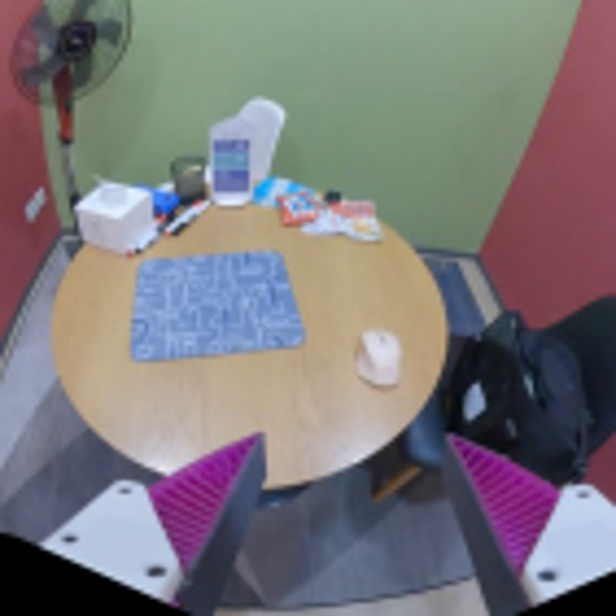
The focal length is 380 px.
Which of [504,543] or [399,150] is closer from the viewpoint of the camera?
[504,543]

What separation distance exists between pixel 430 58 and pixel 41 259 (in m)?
2.12

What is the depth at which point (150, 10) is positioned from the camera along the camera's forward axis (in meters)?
1.06

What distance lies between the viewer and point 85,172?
5.127 feet

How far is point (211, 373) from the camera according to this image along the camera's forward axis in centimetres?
58.4

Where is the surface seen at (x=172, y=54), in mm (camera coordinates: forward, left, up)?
(1229, 589, 1015)

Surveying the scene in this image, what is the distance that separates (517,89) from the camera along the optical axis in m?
1.36

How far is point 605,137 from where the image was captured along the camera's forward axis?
3.473 feet

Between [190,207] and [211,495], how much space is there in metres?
0.87

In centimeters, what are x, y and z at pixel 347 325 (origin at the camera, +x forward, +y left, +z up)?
(68.8, -7.0, -3.1)

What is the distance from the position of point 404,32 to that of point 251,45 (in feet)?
2.03

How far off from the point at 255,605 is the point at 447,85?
6.743 ft

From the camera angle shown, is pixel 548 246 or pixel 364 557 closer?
pixel 364 557

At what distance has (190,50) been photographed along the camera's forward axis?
48.37 inches

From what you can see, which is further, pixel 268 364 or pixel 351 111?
pixel 351 111

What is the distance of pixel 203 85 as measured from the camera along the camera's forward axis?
4.443ft

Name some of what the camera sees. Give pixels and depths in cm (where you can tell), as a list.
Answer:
- round table (128,391): 53.7 cm
- mouse (382,360): 59.3 cm
- grey mat (216,308): 67.6 cm
- fan (72,54)

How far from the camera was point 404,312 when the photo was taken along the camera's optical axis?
0.73m
